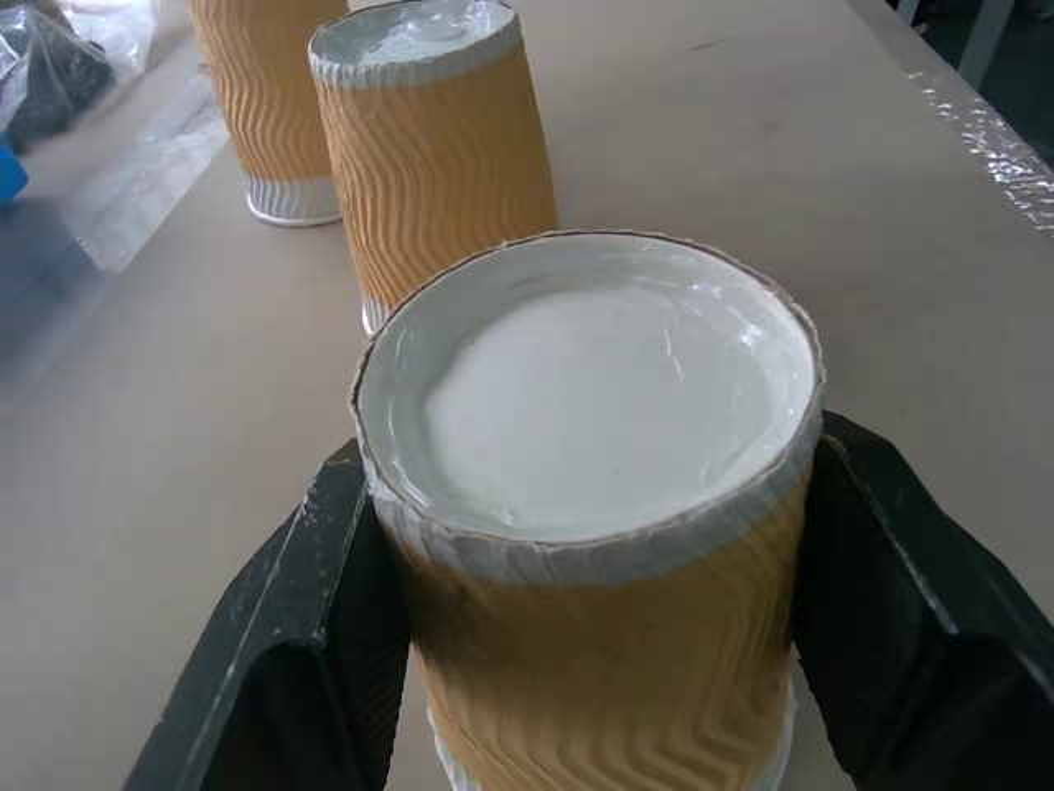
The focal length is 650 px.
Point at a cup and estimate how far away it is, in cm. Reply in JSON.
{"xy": [587, 407], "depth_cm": 7.7}
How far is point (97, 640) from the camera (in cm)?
14.4
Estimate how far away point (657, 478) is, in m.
0.066
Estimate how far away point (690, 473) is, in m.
0.066
